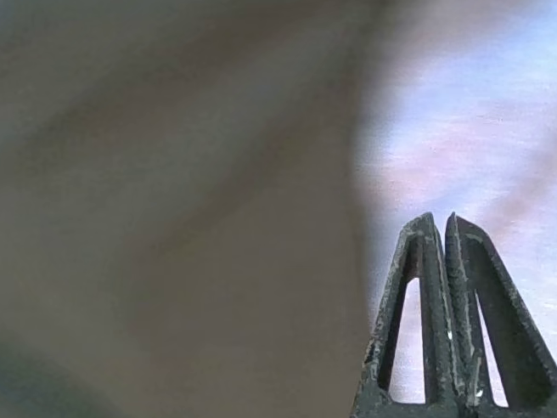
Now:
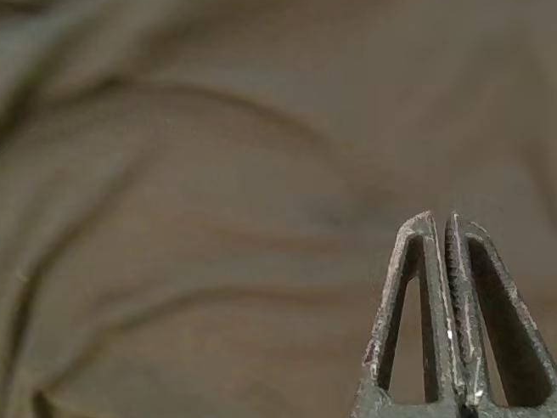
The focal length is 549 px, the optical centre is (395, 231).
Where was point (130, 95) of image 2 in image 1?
out of view
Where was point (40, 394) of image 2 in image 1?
out of view
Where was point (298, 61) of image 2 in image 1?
out of view
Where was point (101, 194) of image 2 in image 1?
out of view
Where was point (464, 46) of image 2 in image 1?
out of view
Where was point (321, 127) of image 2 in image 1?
out of view
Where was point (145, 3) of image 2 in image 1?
out of view
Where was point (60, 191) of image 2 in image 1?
out of view
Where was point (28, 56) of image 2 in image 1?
out of view
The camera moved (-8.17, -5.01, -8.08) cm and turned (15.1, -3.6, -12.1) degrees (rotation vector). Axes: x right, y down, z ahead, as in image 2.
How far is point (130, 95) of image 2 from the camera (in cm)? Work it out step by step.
Match in image 1: out of view, so can't triangulate
Depth ≈ 31.1 cm
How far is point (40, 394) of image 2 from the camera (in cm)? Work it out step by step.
Match in image 1: out of view, so can't triangulate
Depth ≈ 35.9 cm
